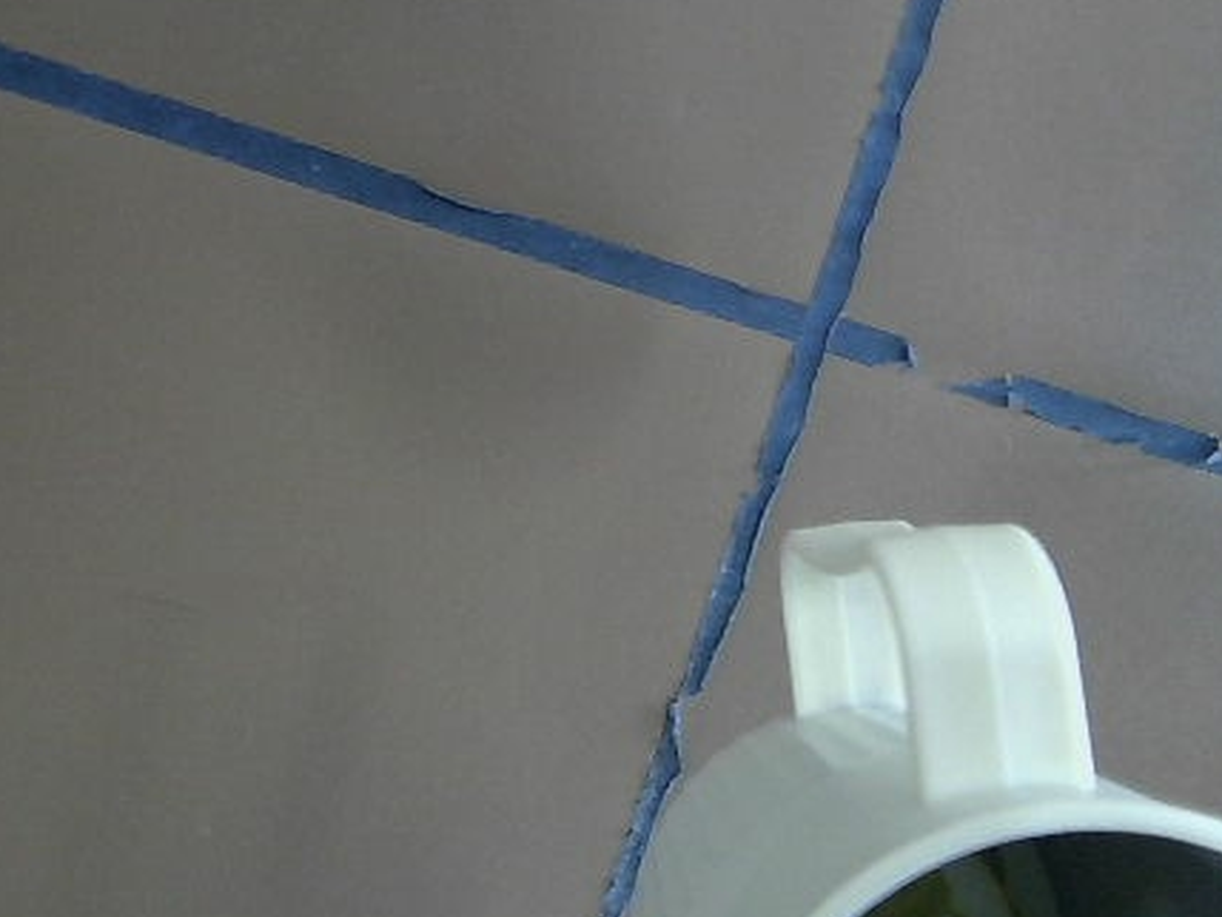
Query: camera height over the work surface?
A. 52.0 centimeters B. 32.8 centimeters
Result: B.
